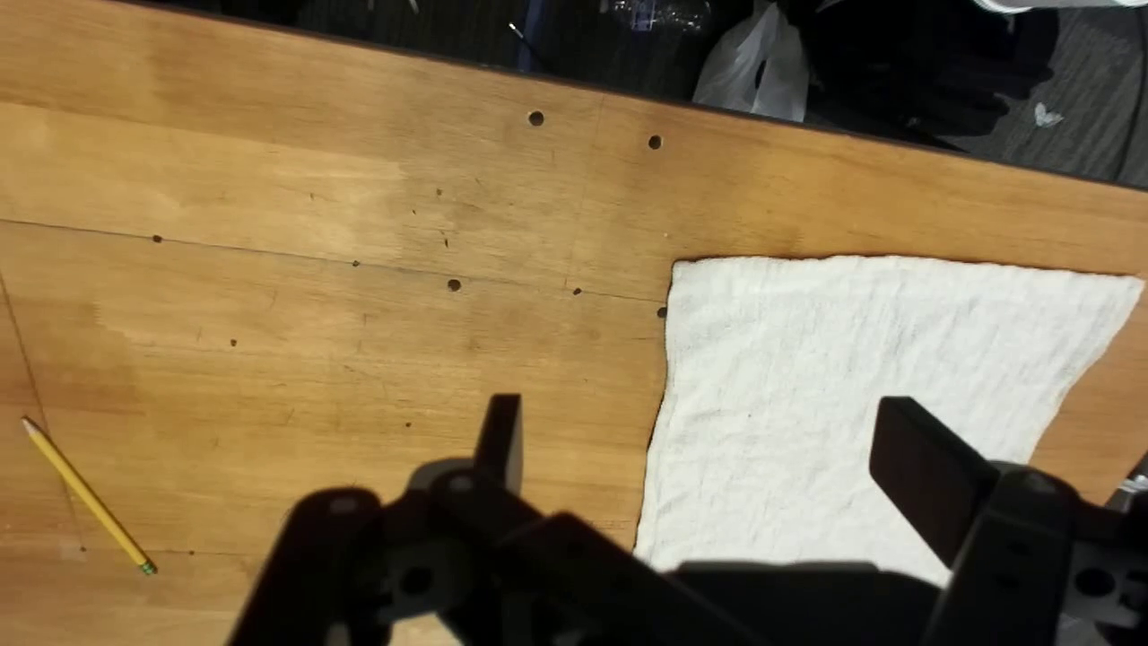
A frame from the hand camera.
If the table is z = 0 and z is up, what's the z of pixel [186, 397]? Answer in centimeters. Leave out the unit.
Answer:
0.0
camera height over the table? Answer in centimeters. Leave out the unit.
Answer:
44.0
